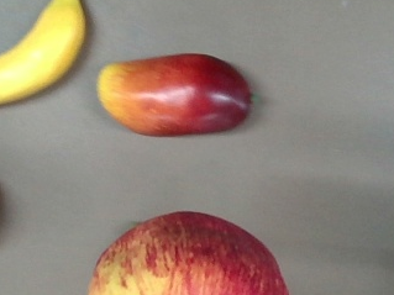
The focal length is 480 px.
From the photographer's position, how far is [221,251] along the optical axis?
14.5cm

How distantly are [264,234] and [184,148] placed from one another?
10.5 centimetres

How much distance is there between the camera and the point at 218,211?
425mm

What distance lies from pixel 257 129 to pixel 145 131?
0.10 metres

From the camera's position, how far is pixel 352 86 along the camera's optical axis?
0.41 metres

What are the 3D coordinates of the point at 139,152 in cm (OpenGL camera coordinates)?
(-4.9, -0.5, -42.3)

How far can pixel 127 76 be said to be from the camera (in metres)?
0.37

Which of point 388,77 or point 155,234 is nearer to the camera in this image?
point 155,234

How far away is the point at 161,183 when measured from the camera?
1.395 ft

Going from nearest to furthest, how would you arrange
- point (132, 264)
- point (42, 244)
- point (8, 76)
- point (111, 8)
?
point (132, 264), point (8, 76), point (111, 8), point (42, 244)

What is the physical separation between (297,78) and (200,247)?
0.952 feet

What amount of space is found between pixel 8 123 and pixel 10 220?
87 millimetres

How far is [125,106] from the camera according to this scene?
0.37 m

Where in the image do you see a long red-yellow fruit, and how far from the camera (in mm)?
(175, 95), 359 mm

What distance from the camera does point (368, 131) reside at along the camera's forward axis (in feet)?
1.34

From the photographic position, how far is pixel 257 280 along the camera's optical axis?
142 millimetres

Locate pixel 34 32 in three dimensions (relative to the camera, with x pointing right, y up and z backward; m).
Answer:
(-0.128, 0.091, -0.388)

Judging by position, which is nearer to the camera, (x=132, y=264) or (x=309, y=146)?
(x=132, y=264)
